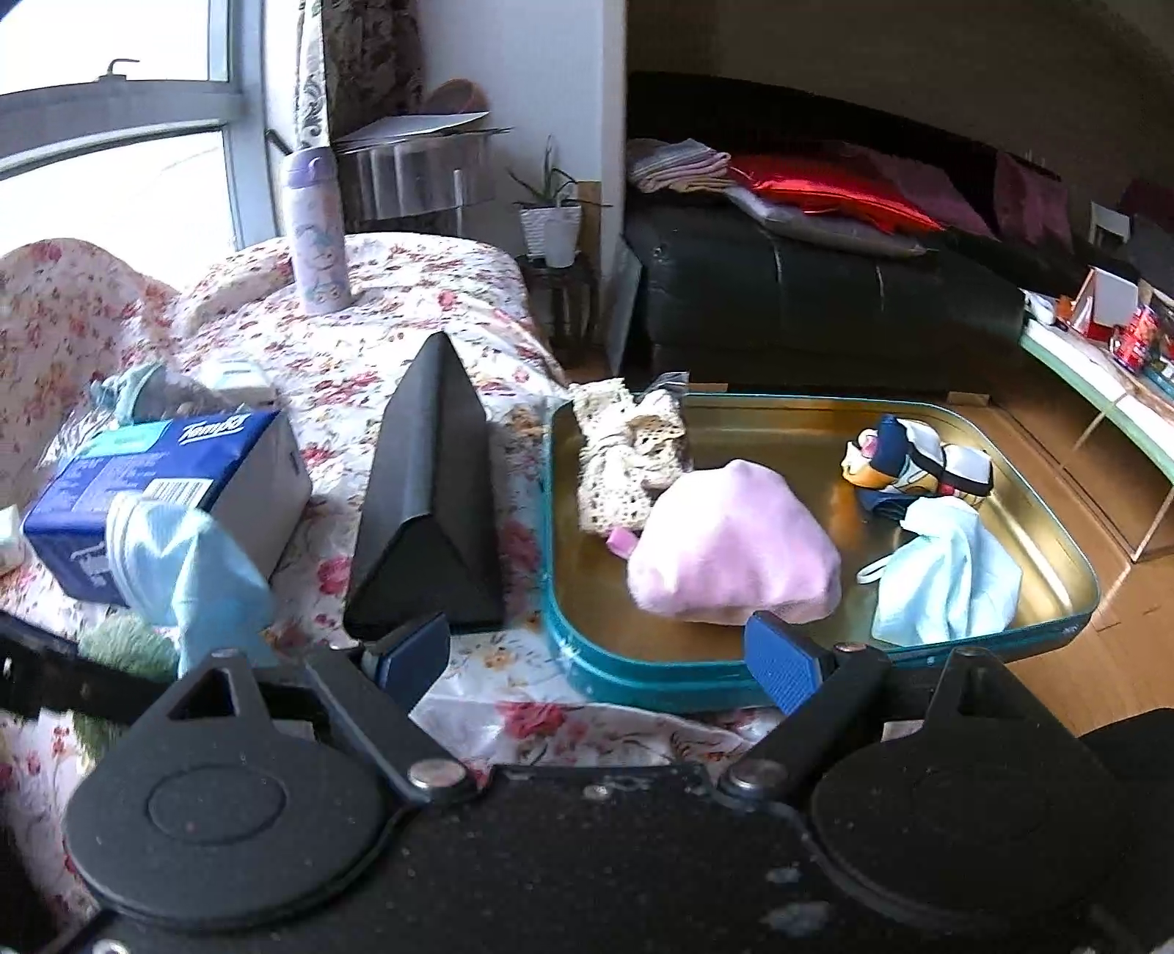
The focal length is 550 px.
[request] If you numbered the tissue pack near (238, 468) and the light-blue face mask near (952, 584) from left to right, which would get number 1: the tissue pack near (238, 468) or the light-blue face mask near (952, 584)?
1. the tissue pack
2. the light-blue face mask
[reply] 1
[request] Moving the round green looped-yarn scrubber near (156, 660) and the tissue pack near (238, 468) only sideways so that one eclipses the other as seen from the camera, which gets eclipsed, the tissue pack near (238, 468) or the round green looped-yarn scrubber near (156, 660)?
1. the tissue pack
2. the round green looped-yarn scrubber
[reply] 1
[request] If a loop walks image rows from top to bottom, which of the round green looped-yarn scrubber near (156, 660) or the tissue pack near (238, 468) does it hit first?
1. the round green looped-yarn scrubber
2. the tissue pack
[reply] 2
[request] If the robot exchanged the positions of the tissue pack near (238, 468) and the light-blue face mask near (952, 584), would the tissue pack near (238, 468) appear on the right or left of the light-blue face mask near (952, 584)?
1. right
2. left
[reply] 1
